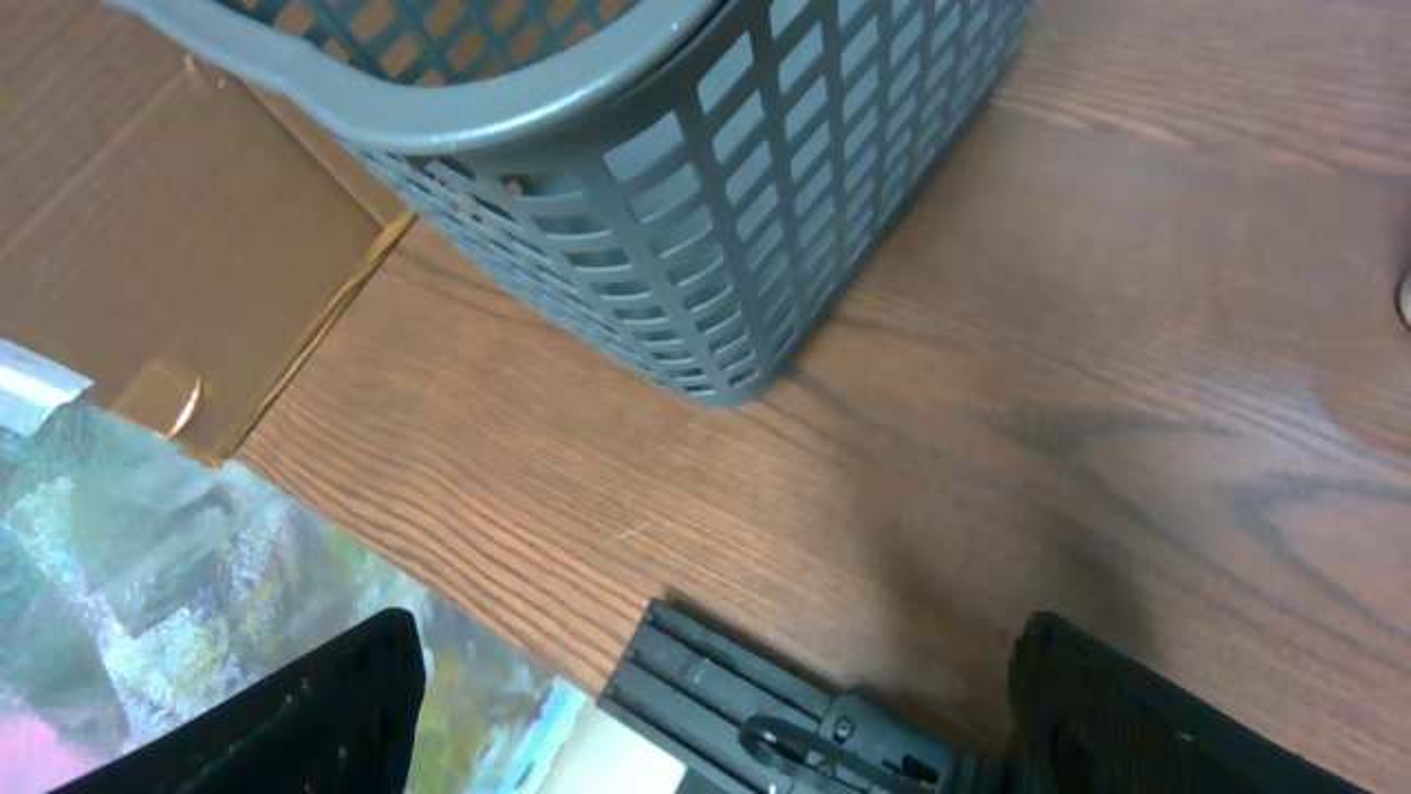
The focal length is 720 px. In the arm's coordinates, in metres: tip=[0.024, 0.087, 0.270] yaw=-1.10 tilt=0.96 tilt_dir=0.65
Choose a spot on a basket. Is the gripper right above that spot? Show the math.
Basket: pixel (669, 153)
Spot straight below the gripper: (843, 735)
Gap right in the image ~ -0.026 m
Gap up in the image ~ 0.148 m
Image right, in the arm's axes = (cos(yaw), sin(yaw)) = (cos(-1.10), sin(-1.10)) = (0.454, -0.891)
Image up, in the arm's axes = (-sin(yaw), cos(yaw)) = (0.891, 0.454)
Move = gap right * image right + gap up * image up = -0.026 * (0.454, -0.891) + 0.148 * (0.891, 0.454) = (0.120, 0.090) m
Target = tip + move = (0.024, 0.087) + (0.120, 0.090) = (0.144, 0.177) m
Distance to move = sqrt(0.120**2 + 0.090**2) = 0.150 m
Lined up (within 0.02 m)? 0.150 >= 0.02, so no
